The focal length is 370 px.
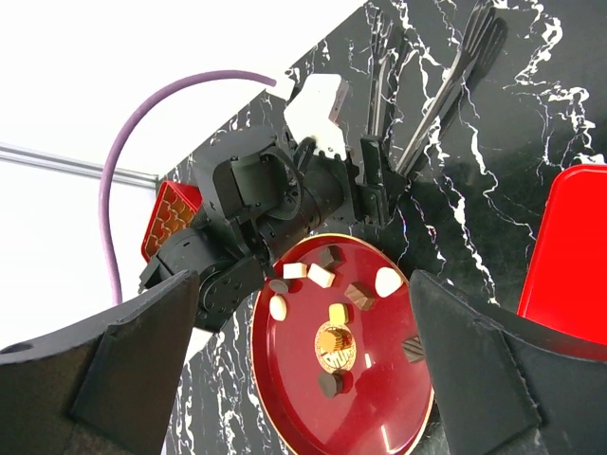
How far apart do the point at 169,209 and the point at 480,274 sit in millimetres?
618

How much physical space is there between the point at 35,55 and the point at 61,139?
24.9 centimetres

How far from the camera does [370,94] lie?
50.8cm

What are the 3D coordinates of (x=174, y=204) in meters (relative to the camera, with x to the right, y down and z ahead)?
(-0.277, -0.057, 0.776)

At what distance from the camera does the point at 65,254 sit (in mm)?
802

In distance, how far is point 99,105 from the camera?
69.8 centimetres

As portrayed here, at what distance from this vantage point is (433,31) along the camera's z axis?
0.45 meters

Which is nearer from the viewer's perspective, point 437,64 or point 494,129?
point 494,129

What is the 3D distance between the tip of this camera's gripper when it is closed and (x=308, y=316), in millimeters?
400

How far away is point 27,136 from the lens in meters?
0.75

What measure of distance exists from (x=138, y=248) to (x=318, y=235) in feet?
1.97

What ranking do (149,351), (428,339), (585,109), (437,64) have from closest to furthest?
(149,351)
(428,339)
(585,109)
(437,64)

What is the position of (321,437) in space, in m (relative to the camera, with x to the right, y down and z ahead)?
(0.020, 0.276, 0.494)

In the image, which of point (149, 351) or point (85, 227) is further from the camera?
point (85, 227)

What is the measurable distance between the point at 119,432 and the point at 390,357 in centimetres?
39.2

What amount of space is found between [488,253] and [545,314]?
7.6 centimetres

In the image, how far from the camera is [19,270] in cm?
73.4

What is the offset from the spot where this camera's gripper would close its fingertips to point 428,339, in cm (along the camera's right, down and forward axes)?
(4.4, 1.8, -2.0)

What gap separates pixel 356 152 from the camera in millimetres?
513

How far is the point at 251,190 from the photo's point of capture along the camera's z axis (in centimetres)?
28.7

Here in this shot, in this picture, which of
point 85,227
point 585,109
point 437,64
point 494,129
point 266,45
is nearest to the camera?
point 585,109

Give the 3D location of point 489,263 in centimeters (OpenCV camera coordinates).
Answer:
(18.7, 3.3, 37.8)

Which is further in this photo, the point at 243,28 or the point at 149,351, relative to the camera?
the point at 243,28

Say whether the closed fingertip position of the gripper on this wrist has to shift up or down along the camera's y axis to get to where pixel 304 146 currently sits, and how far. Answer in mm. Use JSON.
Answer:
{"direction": "up", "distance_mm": 100}

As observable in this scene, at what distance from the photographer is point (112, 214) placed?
35.58 inches

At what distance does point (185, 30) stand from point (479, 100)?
1.449ft

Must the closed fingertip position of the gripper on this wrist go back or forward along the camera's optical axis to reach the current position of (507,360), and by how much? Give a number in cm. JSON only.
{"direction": "back", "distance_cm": 7.1}
